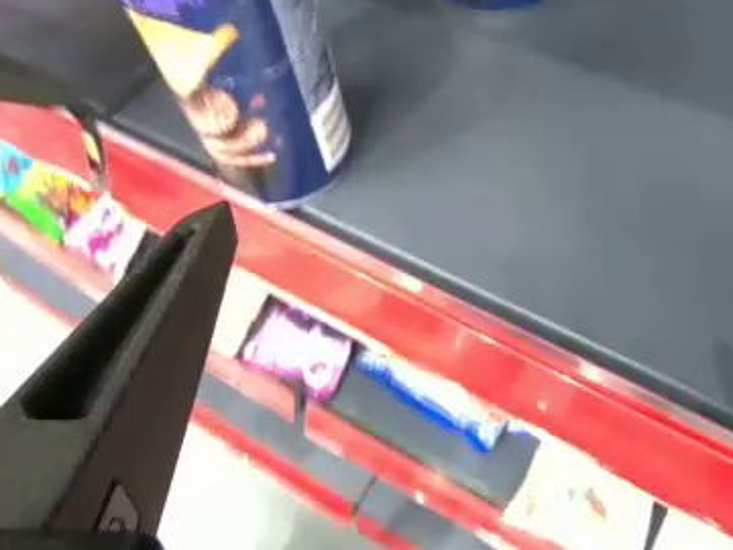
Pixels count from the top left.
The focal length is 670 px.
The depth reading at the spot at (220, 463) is 1.186 metres.
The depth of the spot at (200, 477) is 1.190 metres.
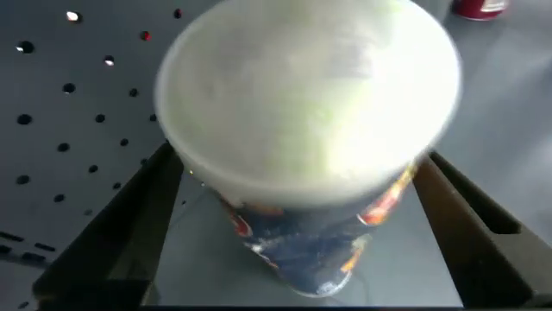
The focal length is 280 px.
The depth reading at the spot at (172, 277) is 0.251 metres.
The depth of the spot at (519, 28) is 0.360 metres.
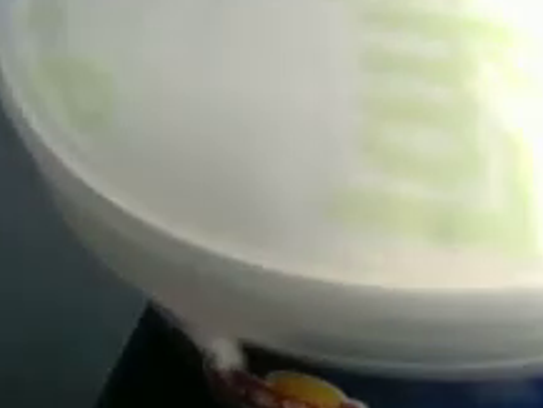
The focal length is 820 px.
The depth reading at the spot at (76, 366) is 0.271 metres.
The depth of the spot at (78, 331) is 0.278 metres.
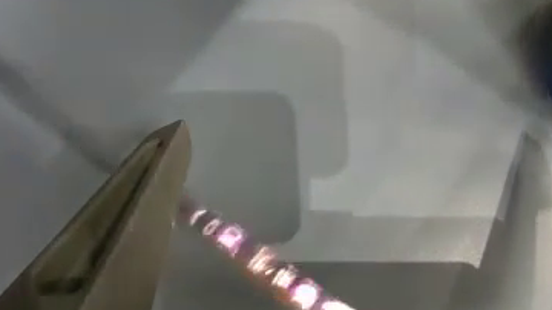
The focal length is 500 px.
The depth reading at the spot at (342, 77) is 0.157 metres.
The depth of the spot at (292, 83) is 0.159 metres.
